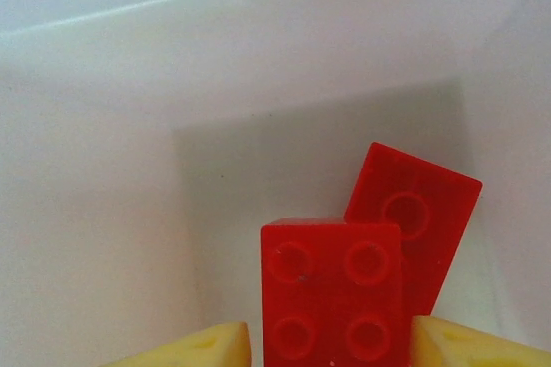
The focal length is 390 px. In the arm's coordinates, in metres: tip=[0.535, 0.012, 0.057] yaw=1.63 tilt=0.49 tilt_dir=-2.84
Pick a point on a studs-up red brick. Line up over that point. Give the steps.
Studs-up red brick: pixel (331, 315)
Spot straight below the gripper: (329, 337)
Offset right in the image: about 0.001 m
Offset up in the image: about 0.007 m
Image right, in the arm's axes = (cos(yaw), sin(yaw)) = (cos(1.63), sin(1.63)) = (-0.059, 0.998)
Image up, in the arm's axes = (-sin(yaw), cos(yaw)) = (-0.998, -0.059)
Move = offset right * image right + offset up * image up = 0.001 * (-0.059, 0.998) + 0.007 * (-0.998, -0.059) = (-0.007, 0.001) m
Target = tip + move = (0.535, 0.012) + (-0.007, 0.001) = (0.528, 0.013) m
Length of the move = sqrt((-0.007)^2 + 0.001^2) = 0.007 m
Lined up to begin with (within 0.02 m)? 0.007 < 0.02, so yes
